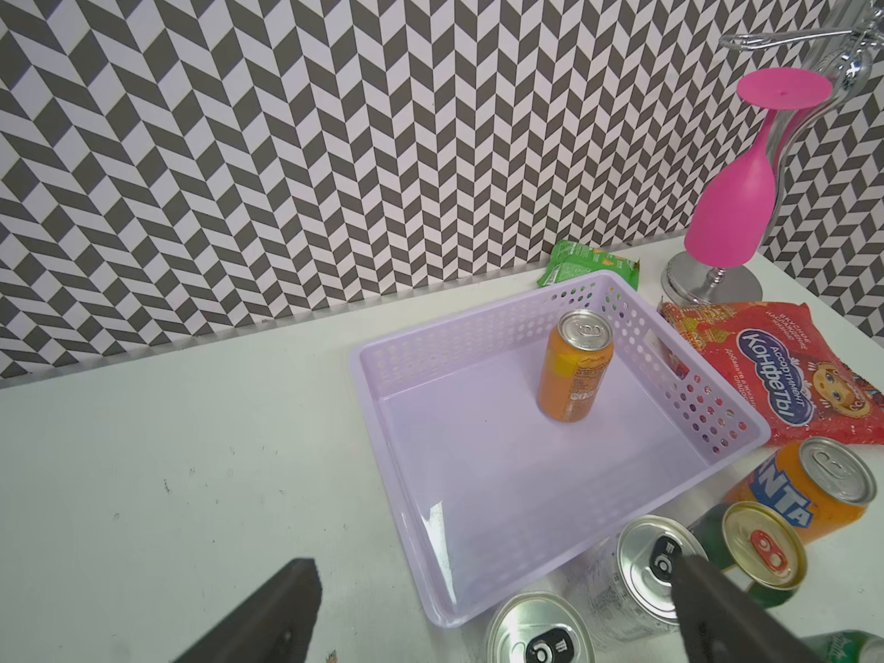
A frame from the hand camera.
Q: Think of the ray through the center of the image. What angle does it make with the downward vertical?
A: Approximately 44 deg
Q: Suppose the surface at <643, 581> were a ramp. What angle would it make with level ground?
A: Approximately 9 deg
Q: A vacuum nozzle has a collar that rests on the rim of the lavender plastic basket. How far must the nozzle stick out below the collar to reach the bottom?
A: Approximately 8.1 cm
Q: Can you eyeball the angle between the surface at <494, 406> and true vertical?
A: Approximately 89 deg
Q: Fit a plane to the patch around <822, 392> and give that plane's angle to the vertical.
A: Approximately 81 deg
